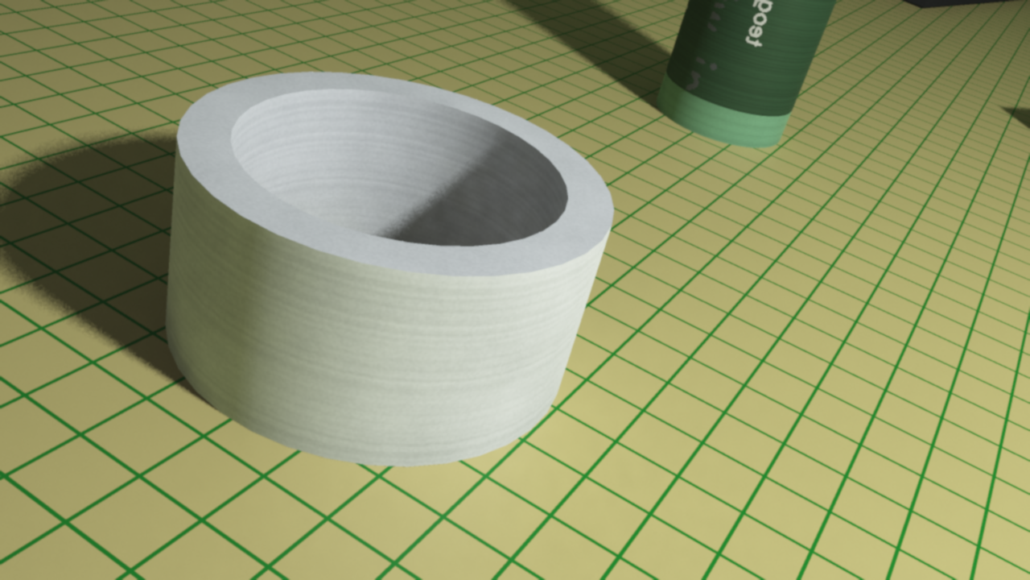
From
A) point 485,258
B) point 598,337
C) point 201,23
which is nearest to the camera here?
point 485,258

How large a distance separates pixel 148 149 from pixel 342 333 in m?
0.145

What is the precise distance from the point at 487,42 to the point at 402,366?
303mm

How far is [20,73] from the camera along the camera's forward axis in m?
0.321

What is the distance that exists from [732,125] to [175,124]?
0.228 m

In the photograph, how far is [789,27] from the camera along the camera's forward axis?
39.8 centimetres

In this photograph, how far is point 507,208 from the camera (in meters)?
0.256

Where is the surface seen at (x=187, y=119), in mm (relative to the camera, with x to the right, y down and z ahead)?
(-71, -37, 212)

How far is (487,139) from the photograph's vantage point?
0.254m

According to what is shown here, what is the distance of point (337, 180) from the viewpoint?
0.261m

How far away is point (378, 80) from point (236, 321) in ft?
0.295

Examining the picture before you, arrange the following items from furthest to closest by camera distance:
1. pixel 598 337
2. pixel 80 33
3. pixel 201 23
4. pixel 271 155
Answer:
pixel 201 23 > pixel 80 33 > pixel 598 337 > pixel 271 155

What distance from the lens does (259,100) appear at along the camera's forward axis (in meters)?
0.229

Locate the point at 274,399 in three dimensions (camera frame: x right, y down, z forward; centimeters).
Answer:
(-4.9, 2.2, 19.9)

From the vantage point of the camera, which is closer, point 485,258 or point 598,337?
point 485,258

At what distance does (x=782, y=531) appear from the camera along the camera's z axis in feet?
0.714

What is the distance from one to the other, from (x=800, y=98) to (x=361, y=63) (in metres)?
0.236

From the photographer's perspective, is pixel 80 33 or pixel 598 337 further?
pixel 80 33

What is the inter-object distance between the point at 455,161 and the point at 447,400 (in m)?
0.083

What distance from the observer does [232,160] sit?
20.1 centimetres

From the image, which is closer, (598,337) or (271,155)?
(271,155)

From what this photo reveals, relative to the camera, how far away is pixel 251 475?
0.194 m

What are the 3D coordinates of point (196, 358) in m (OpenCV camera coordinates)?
(-0.067, 0.015, 0.208)
